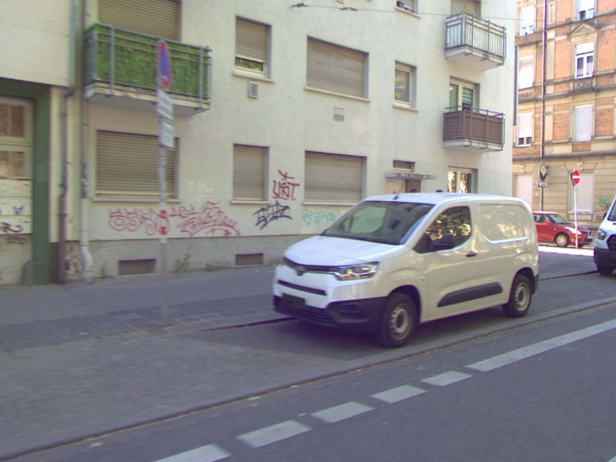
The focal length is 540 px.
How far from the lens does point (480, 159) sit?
18.0 metres

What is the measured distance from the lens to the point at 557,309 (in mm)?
8484

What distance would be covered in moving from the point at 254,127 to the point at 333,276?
6.87 meters

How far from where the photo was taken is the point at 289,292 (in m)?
6.56

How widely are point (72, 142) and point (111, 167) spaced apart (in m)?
0.88

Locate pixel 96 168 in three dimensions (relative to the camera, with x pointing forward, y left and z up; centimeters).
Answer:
(1028, 402, 115)

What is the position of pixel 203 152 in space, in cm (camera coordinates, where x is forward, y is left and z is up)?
(1150, 223, 161)

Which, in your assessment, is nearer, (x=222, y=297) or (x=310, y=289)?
(x=310, y=289)

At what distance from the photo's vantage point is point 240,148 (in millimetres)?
12265

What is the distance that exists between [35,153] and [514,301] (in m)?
8.31

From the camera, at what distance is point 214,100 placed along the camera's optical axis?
456 inches

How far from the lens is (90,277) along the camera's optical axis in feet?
32.3

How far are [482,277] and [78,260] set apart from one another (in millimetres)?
7121

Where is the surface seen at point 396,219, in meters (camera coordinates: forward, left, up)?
(8.51, -1.40, 0.18)

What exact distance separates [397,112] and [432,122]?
5.19 feet

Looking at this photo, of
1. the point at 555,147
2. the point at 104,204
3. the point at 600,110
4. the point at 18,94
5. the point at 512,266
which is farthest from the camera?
the point at 555,147

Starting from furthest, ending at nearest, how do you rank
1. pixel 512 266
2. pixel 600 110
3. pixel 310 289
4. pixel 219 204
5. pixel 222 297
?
pixel 600 110 → pixel 219 204 → pixel 222 297 → pixel 512 266 → pixel 310 289

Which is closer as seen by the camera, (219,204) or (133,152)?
(133,152)

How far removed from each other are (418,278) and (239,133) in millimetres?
6765

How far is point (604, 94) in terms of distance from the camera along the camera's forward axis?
1208 inches

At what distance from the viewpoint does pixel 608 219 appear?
43.9 ft

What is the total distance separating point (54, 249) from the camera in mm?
9701

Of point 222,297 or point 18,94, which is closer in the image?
point 222,297
